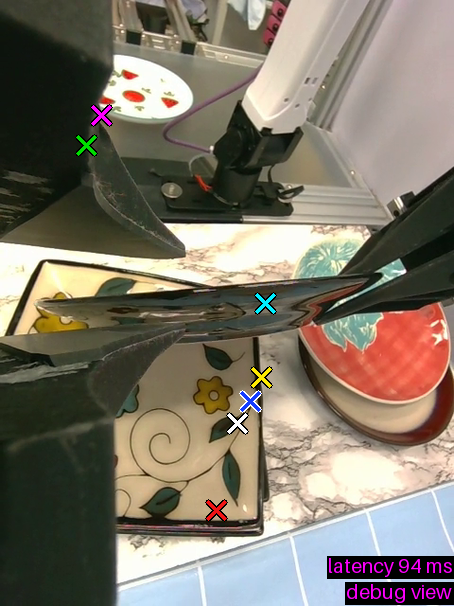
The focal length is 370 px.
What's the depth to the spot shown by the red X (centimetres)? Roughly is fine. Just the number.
27

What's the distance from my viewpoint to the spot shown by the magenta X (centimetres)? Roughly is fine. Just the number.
59

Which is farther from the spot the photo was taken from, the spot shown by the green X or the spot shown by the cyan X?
spot shown by the cyan X

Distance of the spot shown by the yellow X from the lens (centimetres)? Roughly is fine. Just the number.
41

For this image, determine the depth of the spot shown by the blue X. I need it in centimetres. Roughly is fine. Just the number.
32

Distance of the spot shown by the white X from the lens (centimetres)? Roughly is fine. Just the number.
31

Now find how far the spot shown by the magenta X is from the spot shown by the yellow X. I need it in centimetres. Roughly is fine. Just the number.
49

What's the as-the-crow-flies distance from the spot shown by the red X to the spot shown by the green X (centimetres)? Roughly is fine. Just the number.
28

